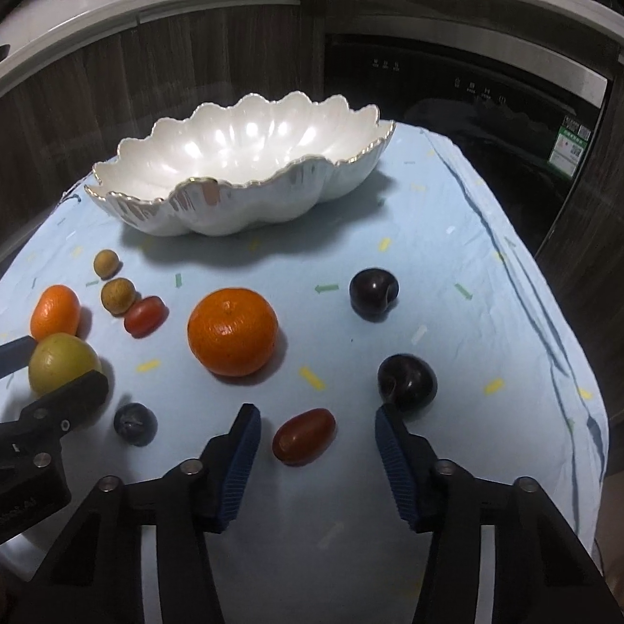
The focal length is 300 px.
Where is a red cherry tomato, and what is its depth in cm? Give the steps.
Position in the image: (304, 436)
Opposite edges: (278, 460), (331, 413)
Apparent size = √((331 − 278)² + (460 − 413)²) = 71 px
Actual size ≈ 3.0 cm
Distance = focal length × actual size ÷ apparent size = 300 × 3.0 ÷ 71 = 12.7 cm
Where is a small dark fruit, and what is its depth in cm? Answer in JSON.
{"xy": [134, 424], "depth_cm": 11.9}
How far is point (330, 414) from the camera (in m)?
0.12
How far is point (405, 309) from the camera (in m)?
0.17
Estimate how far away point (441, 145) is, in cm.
31.8
